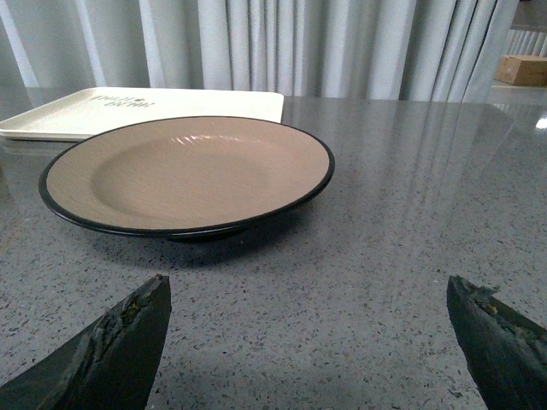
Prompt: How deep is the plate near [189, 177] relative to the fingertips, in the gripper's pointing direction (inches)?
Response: 8.3 in.

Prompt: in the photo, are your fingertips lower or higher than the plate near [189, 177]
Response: Lower.

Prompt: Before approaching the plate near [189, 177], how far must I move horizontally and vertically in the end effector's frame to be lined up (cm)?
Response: Left by 8.7 cm, down by 6.2 cm.

